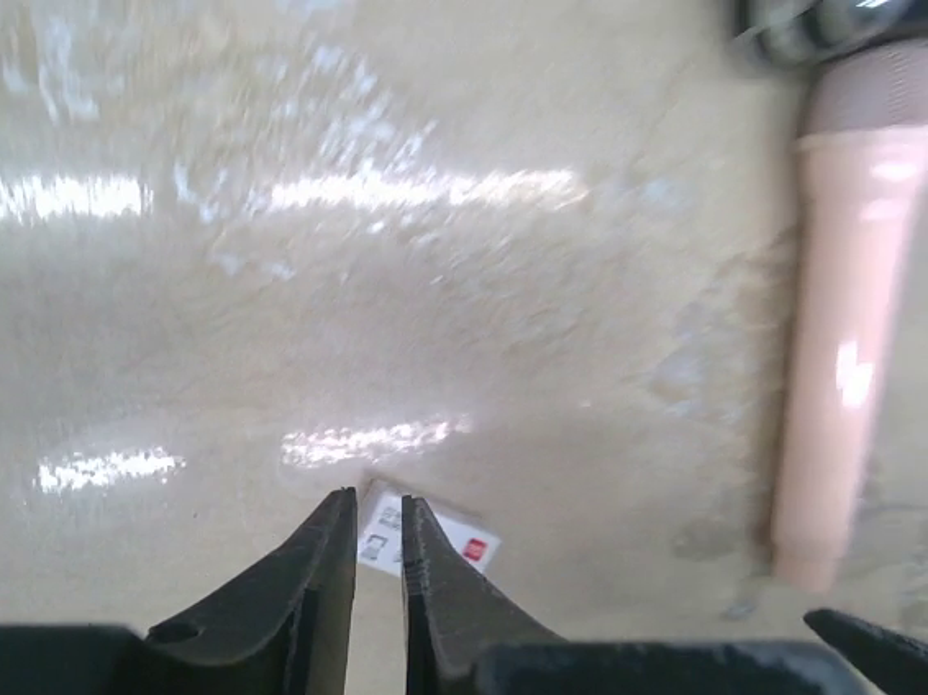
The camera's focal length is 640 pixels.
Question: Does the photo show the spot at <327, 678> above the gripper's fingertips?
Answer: No

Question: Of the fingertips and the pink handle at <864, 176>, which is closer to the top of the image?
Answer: The pink handle at <864, 176>

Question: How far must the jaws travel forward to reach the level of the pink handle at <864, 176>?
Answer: ~5.6 inches

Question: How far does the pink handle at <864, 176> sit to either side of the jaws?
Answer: Right: 7.2 inches

